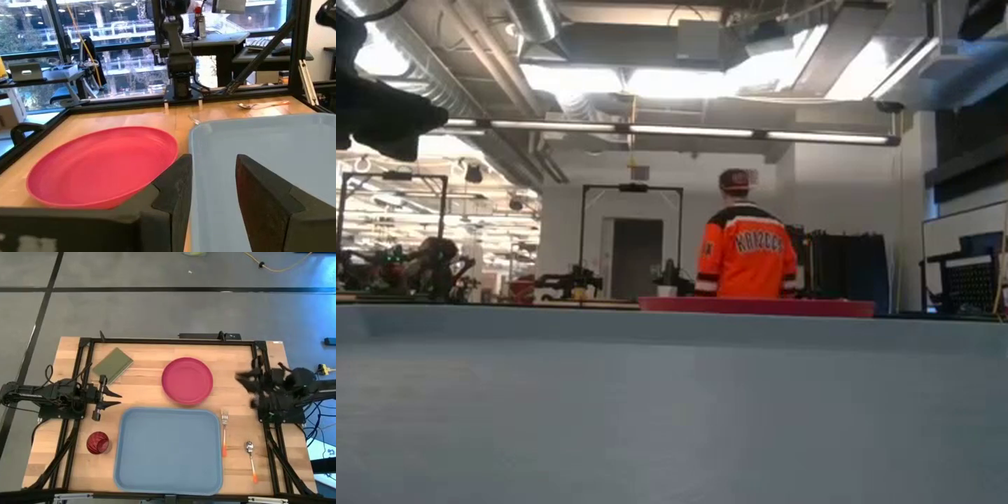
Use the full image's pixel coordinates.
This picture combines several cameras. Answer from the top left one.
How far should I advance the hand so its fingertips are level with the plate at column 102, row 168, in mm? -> approximately 288 millimeters
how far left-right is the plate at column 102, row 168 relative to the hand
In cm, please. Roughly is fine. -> left: 18 centimeters
